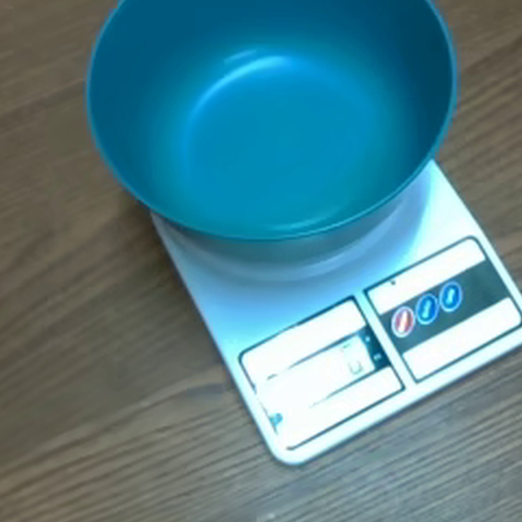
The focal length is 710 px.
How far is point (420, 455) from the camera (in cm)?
36.2
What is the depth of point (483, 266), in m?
0.374
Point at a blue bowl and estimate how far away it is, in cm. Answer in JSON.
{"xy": [275, 59], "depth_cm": 39.1}
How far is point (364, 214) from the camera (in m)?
0.292
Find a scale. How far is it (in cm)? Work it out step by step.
Position in the image: (353, 329)
Opposite edges: (218, 345), (470, 216)
Span in the image = √((470 − 218)² + (345 − 216)²) = 283 px
True span ≈ 15.1 cm
Distance = focal length × true span ÷ span in the image = 710 × 15.1 ÷ 283 = 37.9 cm
